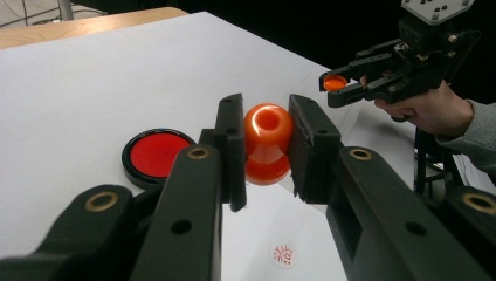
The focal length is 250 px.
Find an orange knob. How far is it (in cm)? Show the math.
Position in the image: (267, 118)
Edges: (268, 103), (268, 184)
Size in the image = 184 - 103 = 81 px
Real size ≈ 3.3 cm
Depth = focal length · real size / size in the image = 250 · 3.3 / 81 = 10.2 cm
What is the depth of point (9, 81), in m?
0.270
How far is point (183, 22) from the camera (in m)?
0.503
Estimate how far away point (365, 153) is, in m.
0.076
